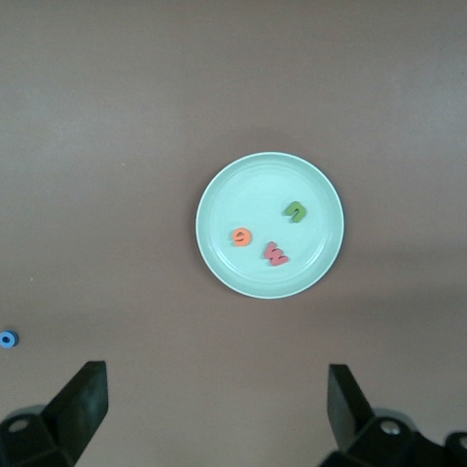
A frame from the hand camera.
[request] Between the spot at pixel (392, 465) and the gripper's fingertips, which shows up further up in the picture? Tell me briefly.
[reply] The gripper's fingertips are further up in the picture.
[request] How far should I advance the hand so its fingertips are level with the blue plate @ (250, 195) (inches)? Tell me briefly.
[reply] Estimated 14.4 inches.
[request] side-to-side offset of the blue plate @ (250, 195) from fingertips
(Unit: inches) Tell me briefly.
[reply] About 0.8 inches right, I think.
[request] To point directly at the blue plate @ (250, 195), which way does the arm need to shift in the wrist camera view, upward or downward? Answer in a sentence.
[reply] It's up.
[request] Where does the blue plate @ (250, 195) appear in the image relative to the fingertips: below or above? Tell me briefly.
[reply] The blue plate @ (250, 195) appears above the fingertips in the image.
